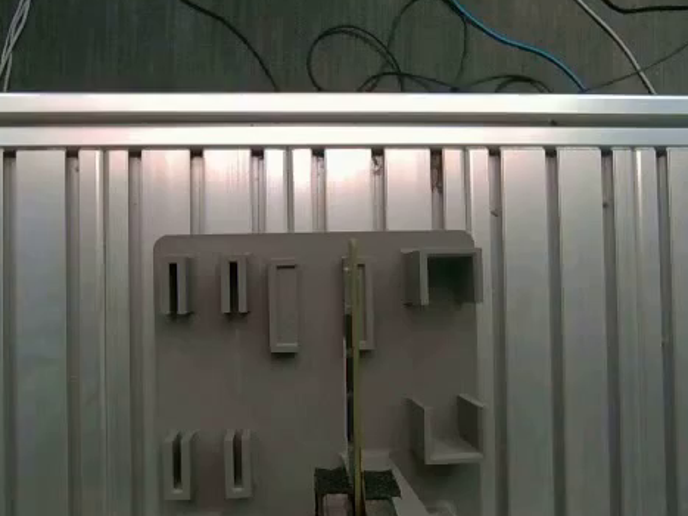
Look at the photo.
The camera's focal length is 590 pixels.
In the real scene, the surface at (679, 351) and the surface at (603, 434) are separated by 0.079 m, point to point.
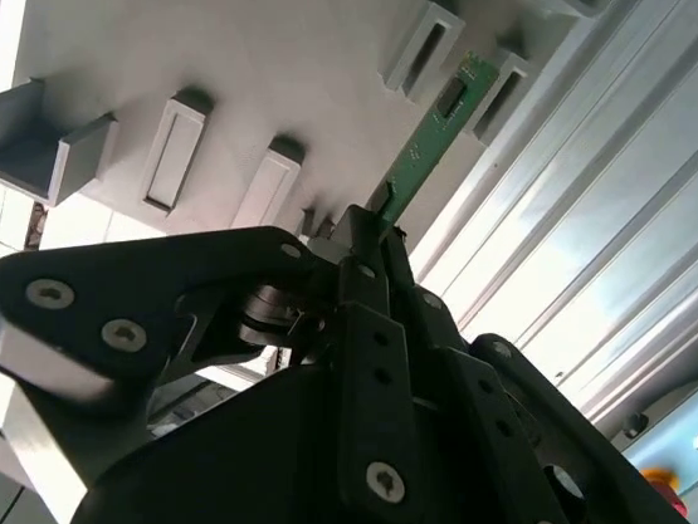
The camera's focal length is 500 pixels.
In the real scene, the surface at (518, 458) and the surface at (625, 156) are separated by 0.209 m, point to point.
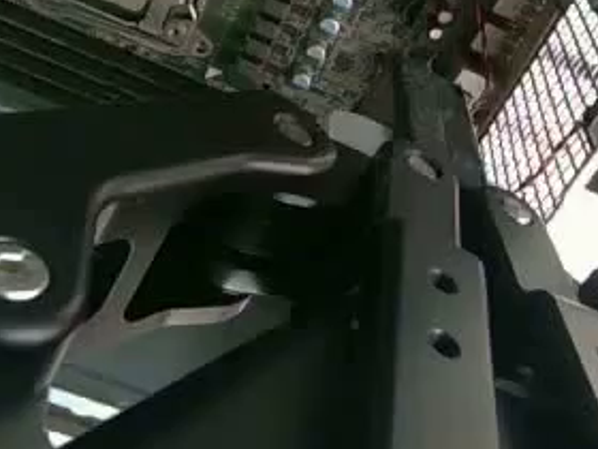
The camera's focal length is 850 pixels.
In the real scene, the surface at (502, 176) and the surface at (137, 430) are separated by 0.235 m, point to point.
